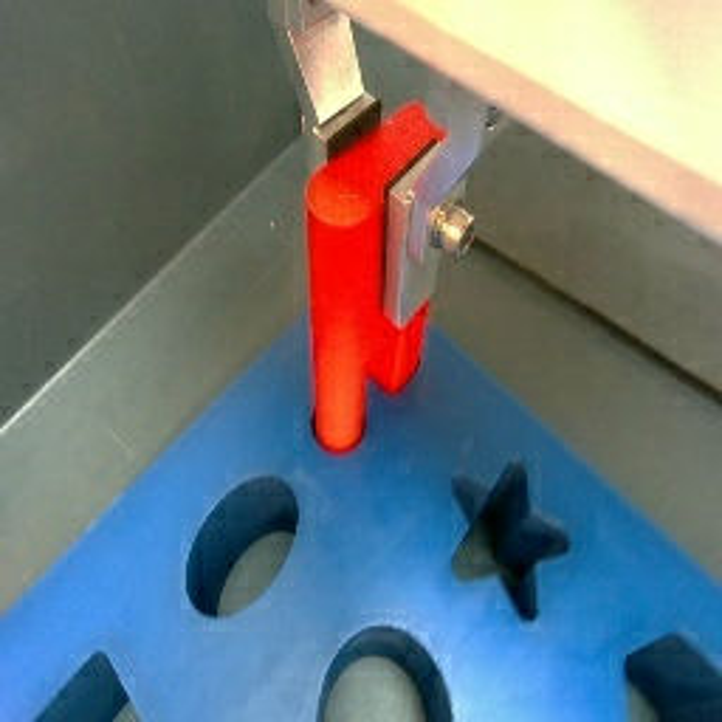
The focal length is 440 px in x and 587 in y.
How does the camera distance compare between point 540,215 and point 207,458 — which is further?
point 540,215

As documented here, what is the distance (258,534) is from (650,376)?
23.4 centimetres

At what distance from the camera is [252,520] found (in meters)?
0.19

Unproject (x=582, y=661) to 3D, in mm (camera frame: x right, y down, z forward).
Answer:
(77, 76, 146)

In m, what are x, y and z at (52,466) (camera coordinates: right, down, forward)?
(-0.156, 0.041, 0.226)

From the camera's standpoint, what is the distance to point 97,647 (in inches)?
5.70

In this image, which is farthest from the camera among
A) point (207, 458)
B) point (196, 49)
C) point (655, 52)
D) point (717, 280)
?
point (196, 49)

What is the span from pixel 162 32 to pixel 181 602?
0.766ft

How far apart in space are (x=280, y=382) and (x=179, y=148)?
0.16m

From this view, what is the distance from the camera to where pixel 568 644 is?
14.8cm

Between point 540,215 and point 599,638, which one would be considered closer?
point 599,638

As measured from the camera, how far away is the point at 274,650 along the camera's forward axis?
0.479ft

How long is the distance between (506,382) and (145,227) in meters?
0.23

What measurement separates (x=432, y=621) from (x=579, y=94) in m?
0.13

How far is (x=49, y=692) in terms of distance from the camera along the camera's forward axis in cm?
13.9

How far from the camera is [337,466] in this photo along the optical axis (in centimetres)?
17.6

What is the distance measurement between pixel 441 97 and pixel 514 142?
0.21m

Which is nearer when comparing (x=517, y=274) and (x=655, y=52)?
(x=655, y=52)

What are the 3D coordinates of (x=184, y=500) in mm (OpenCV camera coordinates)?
(-64, 40, 168)

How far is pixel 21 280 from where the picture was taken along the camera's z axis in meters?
0.23

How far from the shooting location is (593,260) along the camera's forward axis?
0.27m

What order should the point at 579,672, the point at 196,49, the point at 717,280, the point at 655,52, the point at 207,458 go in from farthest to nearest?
the point at 196,49 → the point at 717,280 → the point at 207,458 → the point at 579,672 → the point at 655,52

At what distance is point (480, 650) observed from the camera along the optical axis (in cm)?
14.7
